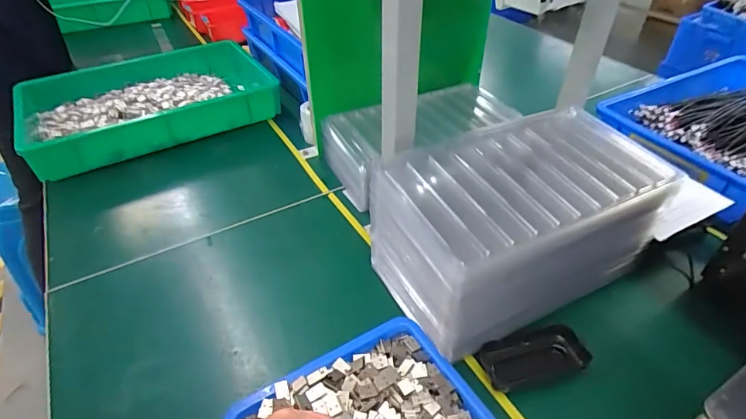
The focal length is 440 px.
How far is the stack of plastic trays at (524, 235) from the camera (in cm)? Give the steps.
Edges: (396, 303), (670, 165)
Physical size ~ 35.8 cm
Size in pixels = sqrt((670 - 396)**2 + (303 - 165)**2) = 307 px
Distance = focal length * physical size / size in pixels = 440 * 35.8 / 307 = 51.3 cm
